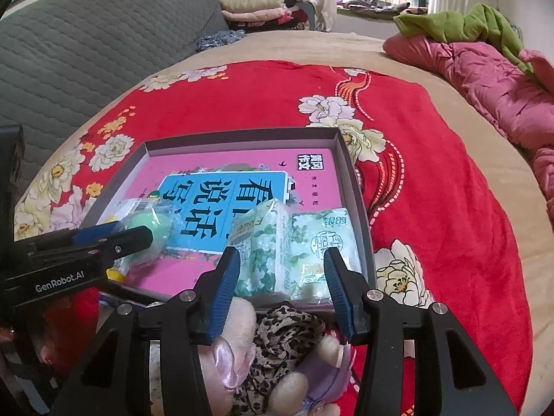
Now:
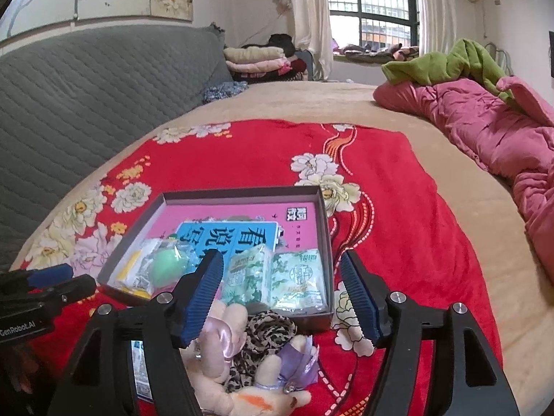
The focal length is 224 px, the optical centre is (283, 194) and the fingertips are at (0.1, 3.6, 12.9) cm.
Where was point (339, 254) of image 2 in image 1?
[371, 215]
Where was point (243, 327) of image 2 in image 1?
[251, 338]
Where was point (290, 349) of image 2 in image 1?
[318, 360]
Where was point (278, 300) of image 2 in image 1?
[297, 285]
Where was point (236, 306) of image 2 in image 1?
[237, 304]
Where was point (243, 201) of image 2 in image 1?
[242, 147]
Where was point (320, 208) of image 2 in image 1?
[341, 157]
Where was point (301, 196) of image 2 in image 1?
[314, 141]
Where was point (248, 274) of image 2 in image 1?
[254, 246]
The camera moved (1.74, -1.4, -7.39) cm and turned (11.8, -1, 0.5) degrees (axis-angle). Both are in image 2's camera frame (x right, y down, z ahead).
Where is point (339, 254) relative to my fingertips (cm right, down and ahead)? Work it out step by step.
In image 1: (371, 215)
Lens distortion: small
With the camera's turn undone = (371, 215) rotated by (-11.8, 1, -0.5) degrees = (380, 263)
Shift in x = 380 - 339 = 41 px
Pixels from centre = 380 - 283 = 97 px
Depth = (focal length × move right - pixels from centre × move ahead) / shift = (224 × 1.74 - 97 × (-7.39)) / 41 = (389.76 - (-716.83)) / 41 = 1106.59 / 41 = 27.0 cm
Right of the camera ≈ 7.1 cm
Down from the camera ≈ 7.6 cm
Offset = (right, down, depth) - fingertips = (7.1, 7.6, 27.0) - (0.1, 3.6, 12.9) = (7.0, 4.0, 14.1) cm
Between the fingers? no
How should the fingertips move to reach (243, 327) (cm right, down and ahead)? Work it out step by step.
In image 1: (251, 338)
Lens distortion: large, but it has little effect on this depth
With the camera's turn undone = (251, 338) rotated by (-11.8, 1, -0.5) degrees = (251, 414)
Shift in y = 414 - 327 = 87 px
Pixels from centre = 414 - 194 = 220 px
Depth = (focal length × move down - pixels from centre × move ahead) / shift = (224 × (-1.4) - 220 × (-7.39)) / 87 = (-313.6 - (-1625.8)) / 87 = 1312.2 / 87 = 15.1 cm
Right of the camera ≈ -3.1 cm
Down from the camera ≈ 10.4 cm
Offset = (right, down, depth) - fingertips = (-3.1, 10.4, 15.1) - (0.1, 3.6, 12.9) = (-3.2, 6.8, 2.2) cm
Between the fingers? no
